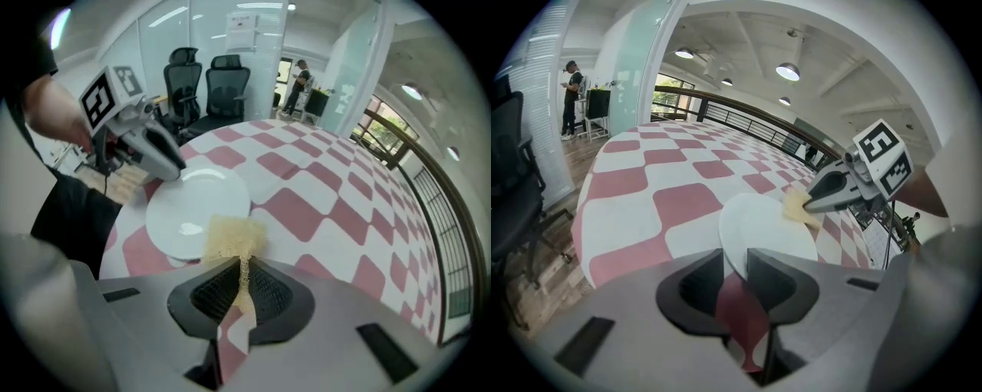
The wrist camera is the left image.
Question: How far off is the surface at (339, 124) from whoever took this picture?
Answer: Around 1073 millimetres

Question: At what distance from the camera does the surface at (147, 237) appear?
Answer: Around 130 millimetres

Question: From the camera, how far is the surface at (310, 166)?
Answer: Around 239 millimetres

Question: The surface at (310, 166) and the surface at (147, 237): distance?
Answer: Around 333 millimetres

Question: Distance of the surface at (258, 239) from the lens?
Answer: Around 109 millimetres

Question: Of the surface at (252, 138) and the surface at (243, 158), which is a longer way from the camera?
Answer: The surface at (252, 138)

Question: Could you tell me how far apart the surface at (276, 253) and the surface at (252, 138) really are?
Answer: Around 286 millimetres

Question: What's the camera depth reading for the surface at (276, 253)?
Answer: Around 132 millimetres

